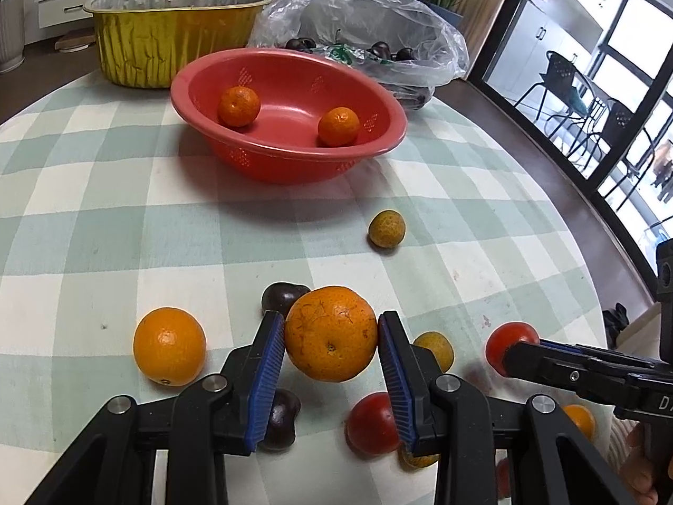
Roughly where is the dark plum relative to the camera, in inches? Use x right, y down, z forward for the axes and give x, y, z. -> (-1.0, 1.2, 6.6)
